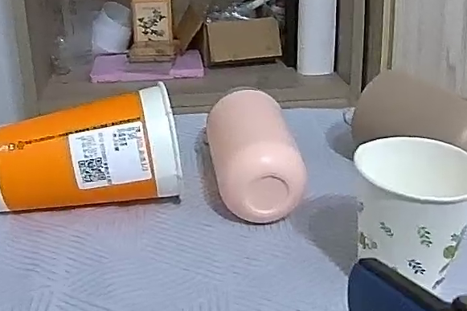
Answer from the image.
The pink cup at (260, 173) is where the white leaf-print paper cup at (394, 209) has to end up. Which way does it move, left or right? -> Left
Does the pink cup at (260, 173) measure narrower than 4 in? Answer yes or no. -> Yes
